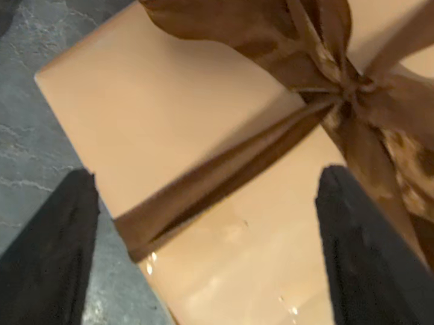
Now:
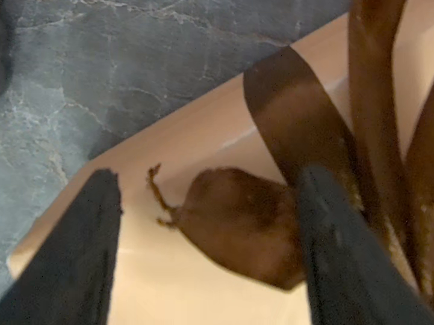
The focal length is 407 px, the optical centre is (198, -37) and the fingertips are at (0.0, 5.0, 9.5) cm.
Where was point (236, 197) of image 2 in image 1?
[194, 0]
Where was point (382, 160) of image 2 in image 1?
out of view
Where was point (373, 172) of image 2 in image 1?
out of view
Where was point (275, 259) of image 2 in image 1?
[226, 29]
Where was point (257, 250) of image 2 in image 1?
[211, 34]
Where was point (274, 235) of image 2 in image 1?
[222, 22]
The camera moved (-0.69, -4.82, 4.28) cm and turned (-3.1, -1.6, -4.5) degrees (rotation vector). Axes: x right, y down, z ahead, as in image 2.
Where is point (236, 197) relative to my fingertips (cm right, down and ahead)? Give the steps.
Same point in image 1: (194, 0)
Lens distortion: small
With the camera's turn undone = (194, 0) rotated by (3.1, 1.6, 4.5) degrees = (203, -22)
Disparity in y = -22 − 197 = -219 px
Pixels from centre = -22 − (-37) = 15 px
Depth = (focal length × move down − pixels from centre × move ahead) ÷ disparity = (407 × (-4.82) − 15 × 4.28) ÷ (-219) = (-1961.74 − 64.2) ÷ (-219) = -2025.94 ÷ (-219) = 9.3 cm
Right of the camera ≈ 0.8 cm
Down from the camera ≈ 5.0 cm
From the fingertips = (right, down, depth) − fingertips = (0.8, 5.0, 9.3) − (0.0, 5.0, 9.5) = (0.8, 0.0, -0.2) cm
Between the fingers? yes
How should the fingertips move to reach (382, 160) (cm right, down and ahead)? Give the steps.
Same point in image 1: out of view, so can't triangulate
Depth ≈ 9.2 cm
Right of the camera ≈ 4.2 cm
Down from the camera ≈ 4.2 cm
From the fingertips = (right, down, depth) − fingertips = (4.2, 4.2, 9.2) − (0.0, 5.0, 9.5) = (4.2, -0.8, -0.3) cm
Between the fingers? maybe
